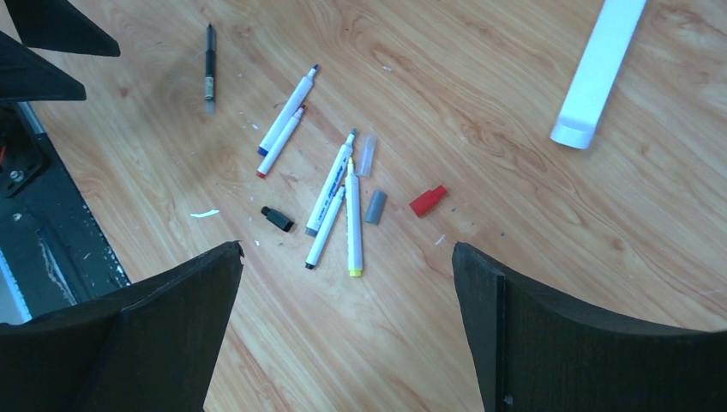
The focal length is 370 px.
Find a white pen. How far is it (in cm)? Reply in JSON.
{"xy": [303, 87], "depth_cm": 38.2}
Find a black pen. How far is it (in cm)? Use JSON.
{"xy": [210, 30], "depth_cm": 43.6}
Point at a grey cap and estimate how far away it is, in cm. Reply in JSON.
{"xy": [375, 209], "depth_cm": 33.5}
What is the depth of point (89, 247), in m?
0.414
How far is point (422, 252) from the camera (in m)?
0.325
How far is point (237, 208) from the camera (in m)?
0.380
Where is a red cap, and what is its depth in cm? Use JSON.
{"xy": [425, 202], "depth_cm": 32.3}
